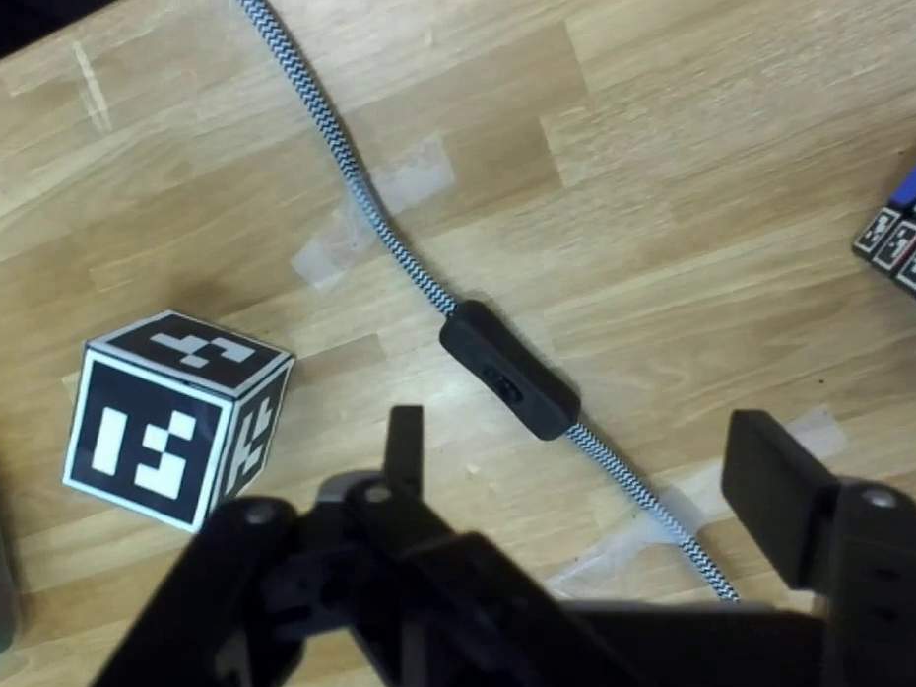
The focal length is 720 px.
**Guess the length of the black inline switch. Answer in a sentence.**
Judging from the image, the black inline switch is about 5.8cm long.

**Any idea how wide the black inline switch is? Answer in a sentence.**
The real-world width of the black inline switch is close to 1.9cm.

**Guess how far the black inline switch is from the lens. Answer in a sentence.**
By my estimate, the black inline switch is 25.5cm from the camera.

